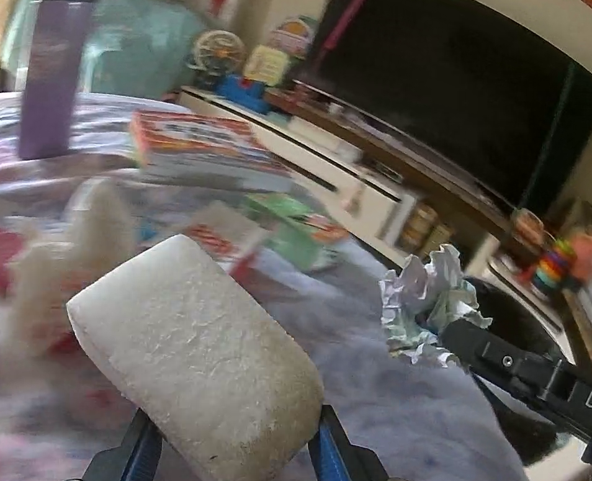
How distant is the white foam block seen at [193, 353] from the purple flask seen at [51, 74]?
[1] 58.0 centimetres [2] 29.3 centimetres
2
How distant is the green booklet seen at [293, 229] from the spot at pixel [186, 64]?
[1] 33.5 centimetres [2] 70.8 centimetres [3] 15.9 centimetres [4] 149.7 centimetres
4
How distant is the spot at pixel [183, 86] from the spot at pixel [132, 455]?
[1] 603.5 centimetres [2] 170.0 centimetres [3] 320.3 centimetres [4] 1137.1 centimetres
2
How distant is the paper seen at [423, 297] from the TV seen at [448, 67]?
[1] 266.5 centimetres [2] 130.3 centimetres
2
How distant is the spot at pixel [174, 25] from the spot at pixel [401, 220]?
[1] 246.6 centimetres [2] 59.9 centimetres [3] 121.6 centimetres
3
